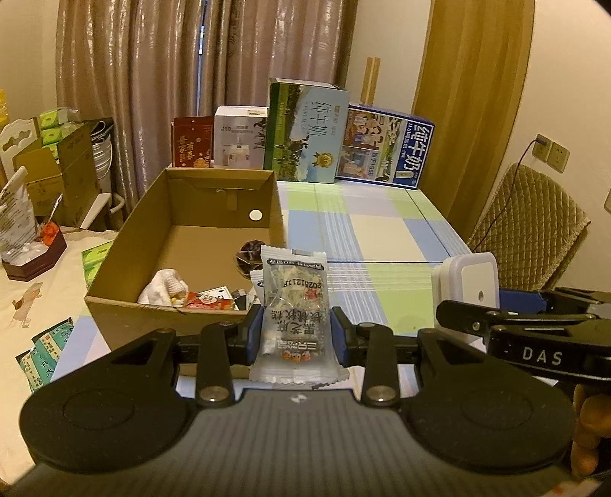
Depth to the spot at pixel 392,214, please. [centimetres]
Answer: 71.1 cm.
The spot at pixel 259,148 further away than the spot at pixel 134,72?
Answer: No.
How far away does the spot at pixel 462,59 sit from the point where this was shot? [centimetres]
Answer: 69.5 cm.
